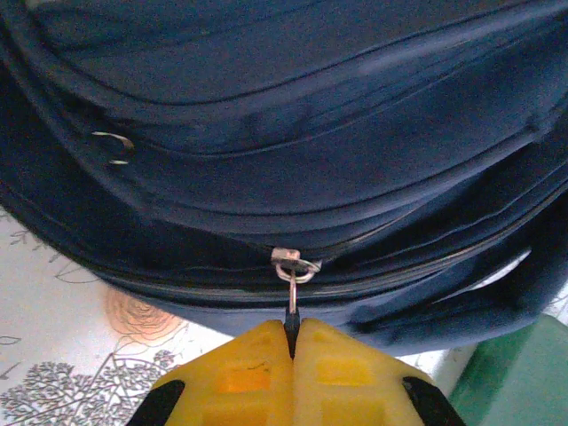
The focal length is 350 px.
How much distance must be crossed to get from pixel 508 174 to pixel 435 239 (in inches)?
1.33

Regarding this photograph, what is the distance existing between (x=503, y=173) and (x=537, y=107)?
0.076 ft

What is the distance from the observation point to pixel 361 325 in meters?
0.133

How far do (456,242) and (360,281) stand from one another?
3.5cm

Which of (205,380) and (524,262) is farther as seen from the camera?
(524,262)

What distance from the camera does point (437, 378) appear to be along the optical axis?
181 millimetres

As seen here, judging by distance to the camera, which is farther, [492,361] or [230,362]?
[492,361]

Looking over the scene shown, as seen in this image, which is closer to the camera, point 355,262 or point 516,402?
point 355,262

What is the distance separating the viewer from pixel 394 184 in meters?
0.105

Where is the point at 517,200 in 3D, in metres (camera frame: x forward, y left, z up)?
(0.117, -0.079, 0.005)

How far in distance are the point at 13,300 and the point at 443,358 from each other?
217mm

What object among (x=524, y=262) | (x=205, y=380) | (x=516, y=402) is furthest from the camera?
(x=516, y=402)

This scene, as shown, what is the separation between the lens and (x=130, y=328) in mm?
166

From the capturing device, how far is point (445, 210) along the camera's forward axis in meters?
0.118

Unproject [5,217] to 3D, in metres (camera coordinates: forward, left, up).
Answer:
(0.165, 0.136, -0.002)

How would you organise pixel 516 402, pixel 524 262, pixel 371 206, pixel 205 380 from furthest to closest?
pixel 516 402 → pixel 524 262 → pixel 371 206 → pixel 205 380

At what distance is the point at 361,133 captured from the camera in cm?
11.1

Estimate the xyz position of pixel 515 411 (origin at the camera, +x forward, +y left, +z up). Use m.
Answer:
(0.167, -0.112, -0.097)

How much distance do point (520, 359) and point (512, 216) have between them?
0.328 ft

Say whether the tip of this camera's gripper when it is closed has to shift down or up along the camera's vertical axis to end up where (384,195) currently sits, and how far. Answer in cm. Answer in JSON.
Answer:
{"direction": "up", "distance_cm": 4.0}

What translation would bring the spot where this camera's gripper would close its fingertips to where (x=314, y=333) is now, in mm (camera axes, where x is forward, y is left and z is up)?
(-11, -5, 6)

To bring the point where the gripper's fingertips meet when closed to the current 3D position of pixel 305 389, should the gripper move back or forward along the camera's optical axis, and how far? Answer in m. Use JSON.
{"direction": "back", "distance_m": 0.033}

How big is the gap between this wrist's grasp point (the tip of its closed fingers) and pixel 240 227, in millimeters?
36

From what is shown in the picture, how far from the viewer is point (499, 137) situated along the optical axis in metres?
0.110

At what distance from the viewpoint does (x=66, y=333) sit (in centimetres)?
16.3

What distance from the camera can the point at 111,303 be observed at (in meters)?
0.167

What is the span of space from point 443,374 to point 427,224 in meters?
0.110
